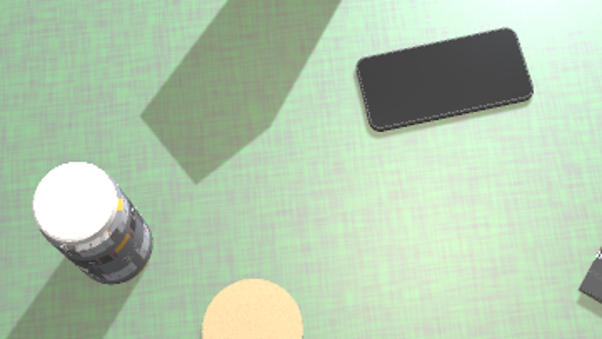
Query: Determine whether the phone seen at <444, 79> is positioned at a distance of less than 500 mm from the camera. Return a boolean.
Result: False
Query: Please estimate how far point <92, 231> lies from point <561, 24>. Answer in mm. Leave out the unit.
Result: 485
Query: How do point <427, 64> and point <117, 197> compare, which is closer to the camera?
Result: point <117, 197>
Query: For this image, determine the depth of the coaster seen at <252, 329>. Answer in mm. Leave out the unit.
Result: 895
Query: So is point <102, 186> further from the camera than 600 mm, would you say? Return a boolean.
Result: True
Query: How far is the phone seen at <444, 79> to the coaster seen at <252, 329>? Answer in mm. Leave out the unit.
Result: 288
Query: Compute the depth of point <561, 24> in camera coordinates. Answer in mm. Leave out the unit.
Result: 972
